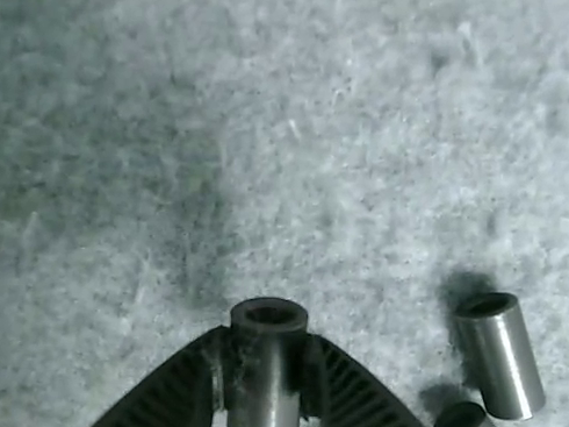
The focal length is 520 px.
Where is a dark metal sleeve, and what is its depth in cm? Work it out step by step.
Position in the image: (491, 324)
Edges: (482, 294), (519, 419)
Apparent size = sqrt((519 - 482)^2 + (419 - 294)^2) = 130 px
Real size: about 3.7 cm
Depth = focal length * real size / apparent size = 520 * 3.7 / 130 = 14.8 cm
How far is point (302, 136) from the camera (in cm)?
15.3
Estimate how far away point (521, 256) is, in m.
0.157
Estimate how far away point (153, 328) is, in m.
0.167
